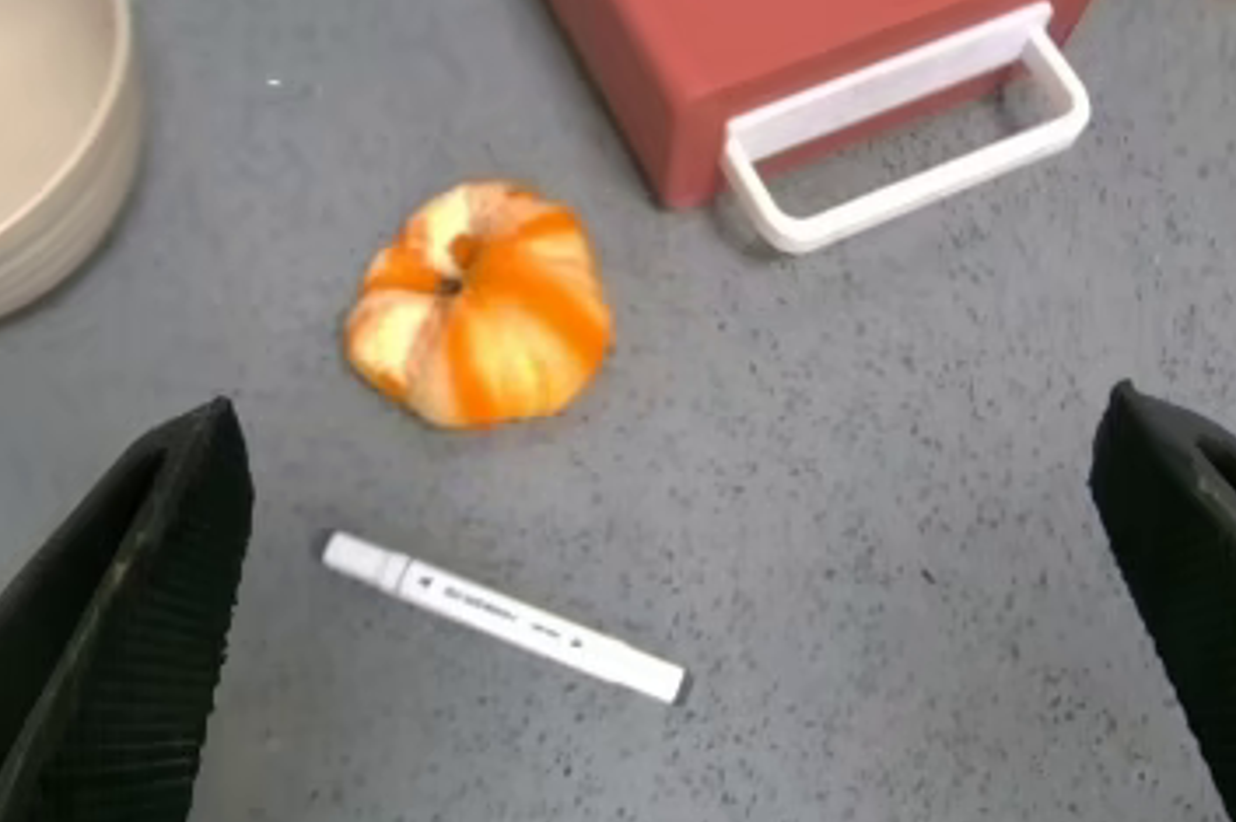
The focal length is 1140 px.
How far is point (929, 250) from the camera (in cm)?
49.0
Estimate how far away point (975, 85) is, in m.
0.496
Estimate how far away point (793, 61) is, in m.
0.427
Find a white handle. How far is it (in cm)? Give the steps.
Position in the image: (838, 103)
Endpoints: (878, 64), (933, 200)
Apparent span = sqrt((933 - 878)^2 + (200 - 64)^2) = 147 px
True span ≈ 6.0 cm
Depth = focal length * true span / apparent span = 1140 * 6.0 / 147 = 46.5 cm
